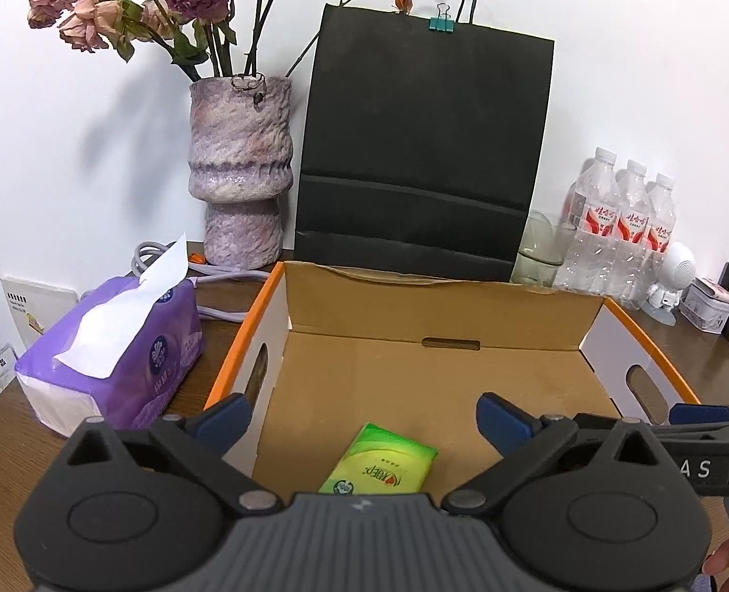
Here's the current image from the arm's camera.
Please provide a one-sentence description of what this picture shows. A dark gripper is positioned before an open cardboard box holding a green packet, with a purple tissue pack, a textured vase of flowers, a tall black bag-like item and clear plastic bottles around it on a wooden surface.
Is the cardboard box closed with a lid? No, it is open.
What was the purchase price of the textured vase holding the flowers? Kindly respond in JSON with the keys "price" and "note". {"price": null, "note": "The price cannot be determined from the photo."}
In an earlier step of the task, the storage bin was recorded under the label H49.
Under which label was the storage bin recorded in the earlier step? The storage bin was recorded under the label H49.
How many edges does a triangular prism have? Nine edges.
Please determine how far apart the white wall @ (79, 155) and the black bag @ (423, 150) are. The segment joining the white wall @ (79, 155) and the black bag @ (423, 150) has a length of 62.7 centimeters.
